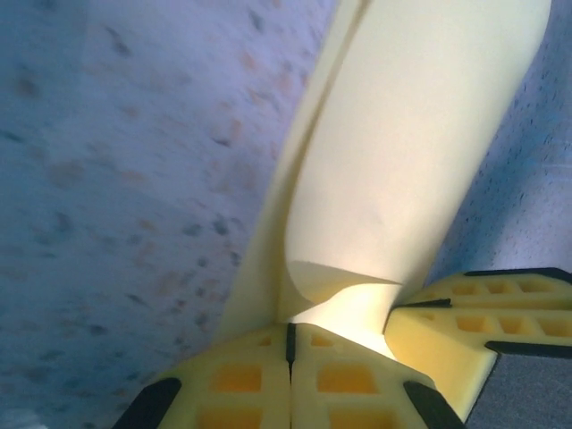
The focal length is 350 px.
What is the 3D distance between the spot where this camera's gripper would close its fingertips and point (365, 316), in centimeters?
3.8

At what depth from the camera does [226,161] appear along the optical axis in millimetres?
64

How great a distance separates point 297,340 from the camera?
7.8 cm

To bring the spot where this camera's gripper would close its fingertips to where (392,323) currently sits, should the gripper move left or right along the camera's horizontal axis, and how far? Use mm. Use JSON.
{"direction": "right", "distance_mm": 39}

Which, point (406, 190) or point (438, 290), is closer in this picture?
point (406, 190)

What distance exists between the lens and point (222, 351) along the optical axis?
0.243 feet

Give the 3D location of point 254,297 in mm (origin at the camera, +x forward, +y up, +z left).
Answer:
(81, -19, 7)

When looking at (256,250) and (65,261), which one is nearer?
(65,261)

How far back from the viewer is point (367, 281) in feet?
0.37

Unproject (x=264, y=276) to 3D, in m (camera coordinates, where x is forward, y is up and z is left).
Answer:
(0.081, -0.015, 0.005)

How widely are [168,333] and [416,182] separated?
0.278 feet

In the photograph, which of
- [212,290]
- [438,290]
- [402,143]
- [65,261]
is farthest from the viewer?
[438,290]

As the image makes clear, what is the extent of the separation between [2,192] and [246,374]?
0.173 feet

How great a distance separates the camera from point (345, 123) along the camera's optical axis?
8.0 centimetres

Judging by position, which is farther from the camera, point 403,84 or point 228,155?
point 403,84

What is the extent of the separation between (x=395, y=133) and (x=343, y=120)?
2.2 centimetres

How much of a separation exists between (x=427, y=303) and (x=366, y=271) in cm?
3.8

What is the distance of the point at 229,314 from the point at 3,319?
0.04 metres

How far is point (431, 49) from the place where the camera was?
91mm

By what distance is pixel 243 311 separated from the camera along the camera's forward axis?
0.08 metres

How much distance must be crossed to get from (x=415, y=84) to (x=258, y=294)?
0.07m

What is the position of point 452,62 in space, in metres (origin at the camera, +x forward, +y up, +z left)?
(0.100, 0.044, -0.048)

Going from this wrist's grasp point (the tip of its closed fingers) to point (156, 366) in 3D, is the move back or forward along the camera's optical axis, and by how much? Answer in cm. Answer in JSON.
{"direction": "back", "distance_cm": 2.3}

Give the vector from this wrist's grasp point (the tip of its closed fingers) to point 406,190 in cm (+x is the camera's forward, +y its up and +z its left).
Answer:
(1.5, 4.1, -3.6)

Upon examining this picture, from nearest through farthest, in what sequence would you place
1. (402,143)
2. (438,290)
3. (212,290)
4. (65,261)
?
1. (65,261)
2. (212,290)
3. (402,143)
4. (438,290)

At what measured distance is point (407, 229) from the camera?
0.387 feet

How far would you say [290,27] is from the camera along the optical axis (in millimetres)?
62
